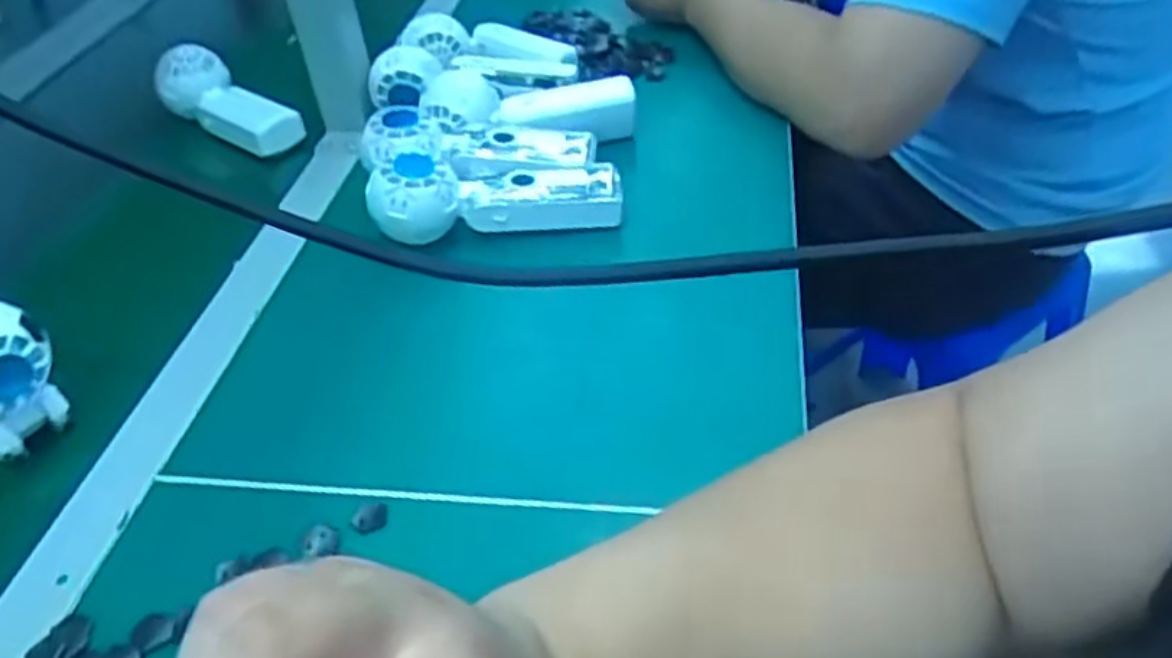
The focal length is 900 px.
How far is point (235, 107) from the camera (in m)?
0.763
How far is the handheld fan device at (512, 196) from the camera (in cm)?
63.1
